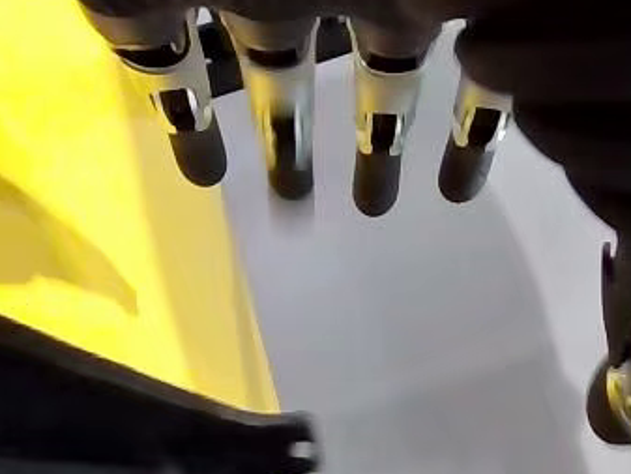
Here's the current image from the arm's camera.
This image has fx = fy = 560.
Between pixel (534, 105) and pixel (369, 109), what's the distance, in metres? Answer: 0.091
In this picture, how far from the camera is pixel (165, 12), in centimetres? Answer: 8.6
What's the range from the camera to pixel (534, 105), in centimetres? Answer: 6.1
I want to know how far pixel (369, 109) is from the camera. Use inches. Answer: 5.9
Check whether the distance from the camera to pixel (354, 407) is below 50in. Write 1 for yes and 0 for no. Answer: 1
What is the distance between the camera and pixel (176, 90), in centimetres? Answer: 12.5
